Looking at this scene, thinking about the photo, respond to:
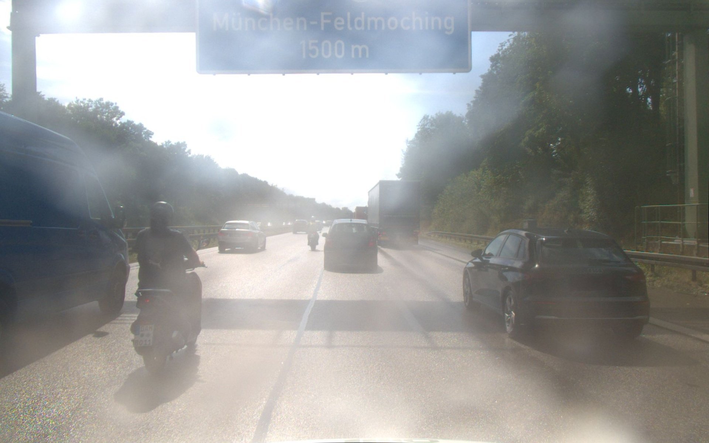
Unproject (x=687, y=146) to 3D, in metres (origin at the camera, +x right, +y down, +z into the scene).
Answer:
(10.13, -2.12, 18.49)

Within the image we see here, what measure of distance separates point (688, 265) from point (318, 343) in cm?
1114

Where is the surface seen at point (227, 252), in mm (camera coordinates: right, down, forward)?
(-6263, 1574, 28172)

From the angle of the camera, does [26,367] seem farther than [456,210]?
No

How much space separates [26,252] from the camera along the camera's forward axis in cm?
660

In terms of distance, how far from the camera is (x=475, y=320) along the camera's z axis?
397 inches

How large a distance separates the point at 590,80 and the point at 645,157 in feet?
16.1

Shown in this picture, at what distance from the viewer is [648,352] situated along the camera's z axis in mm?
7073

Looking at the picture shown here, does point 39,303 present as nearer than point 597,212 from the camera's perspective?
Yes

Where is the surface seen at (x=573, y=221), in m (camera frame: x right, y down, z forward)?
(11.14, 0.17, 31.20)

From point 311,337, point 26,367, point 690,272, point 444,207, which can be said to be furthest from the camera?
point 444,207

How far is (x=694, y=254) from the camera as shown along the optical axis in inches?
680

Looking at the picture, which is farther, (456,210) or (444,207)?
(444,207)

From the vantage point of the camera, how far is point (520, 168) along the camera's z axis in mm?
48983

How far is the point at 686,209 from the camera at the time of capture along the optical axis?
1861 cm

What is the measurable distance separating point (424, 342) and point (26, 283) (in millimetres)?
4698

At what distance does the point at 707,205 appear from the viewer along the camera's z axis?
58.6 ft

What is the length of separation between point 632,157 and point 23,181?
86.4 feet

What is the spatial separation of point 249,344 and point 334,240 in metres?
11.2

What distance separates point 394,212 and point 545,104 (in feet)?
38.8

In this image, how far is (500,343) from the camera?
7547 millimetres

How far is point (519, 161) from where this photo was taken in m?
50.9

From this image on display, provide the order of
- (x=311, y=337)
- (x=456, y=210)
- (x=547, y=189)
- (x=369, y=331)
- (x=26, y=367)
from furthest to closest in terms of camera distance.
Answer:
(x=456, y=210) → (x=547, y=189) → (x=369, y=331) → (x=311, y=337) → (x=26, y=367)
